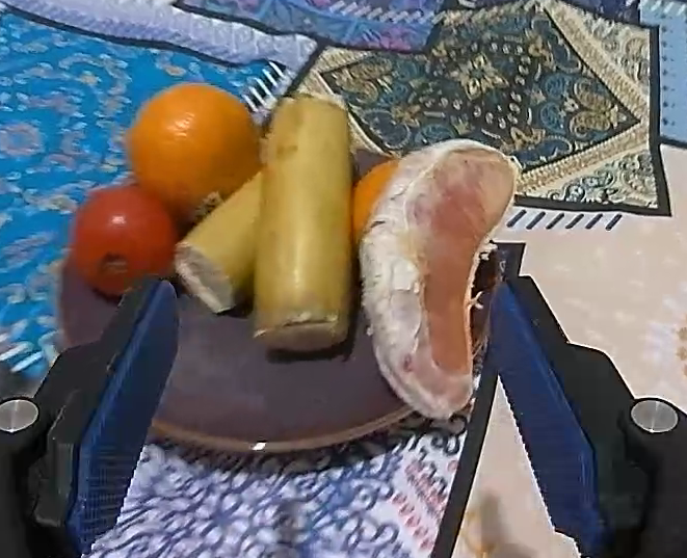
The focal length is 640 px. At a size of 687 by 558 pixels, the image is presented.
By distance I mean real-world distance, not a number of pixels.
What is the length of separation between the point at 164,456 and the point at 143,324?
160 millimetres

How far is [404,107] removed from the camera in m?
0.377

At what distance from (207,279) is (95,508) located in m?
0.198

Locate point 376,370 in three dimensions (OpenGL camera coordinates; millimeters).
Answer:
(13, -37, -255)

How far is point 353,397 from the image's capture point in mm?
244

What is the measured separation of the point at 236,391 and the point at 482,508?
4.11 inches

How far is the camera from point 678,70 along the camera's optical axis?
1.229 feet

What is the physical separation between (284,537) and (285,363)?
73 mm

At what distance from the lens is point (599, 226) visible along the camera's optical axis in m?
0.303

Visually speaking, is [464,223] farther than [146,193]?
No

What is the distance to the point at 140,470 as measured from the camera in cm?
24.1

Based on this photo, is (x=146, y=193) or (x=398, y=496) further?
(x=146, y=193)

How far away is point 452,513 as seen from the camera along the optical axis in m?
0.223

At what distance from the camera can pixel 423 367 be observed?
0.715 feet

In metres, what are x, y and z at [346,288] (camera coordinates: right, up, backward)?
(0.001, -0.004, -0.250)

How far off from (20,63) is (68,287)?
22.7 centimetres

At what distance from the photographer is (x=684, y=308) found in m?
0.267

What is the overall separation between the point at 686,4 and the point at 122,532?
0.480 m

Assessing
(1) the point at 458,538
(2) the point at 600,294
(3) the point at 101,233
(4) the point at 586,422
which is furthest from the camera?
(2) the point at 600,294

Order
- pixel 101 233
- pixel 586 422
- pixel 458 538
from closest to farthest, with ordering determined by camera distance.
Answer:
1. pixel 586 422
2. pixel 458 538
3. pixel 101 233

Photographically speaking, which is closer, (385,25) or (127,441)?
(127,441)

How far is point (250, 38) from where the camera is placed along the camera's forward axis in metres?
0.428

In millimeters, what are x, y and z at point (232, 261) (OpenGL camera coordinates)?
(-46, 7, -263)
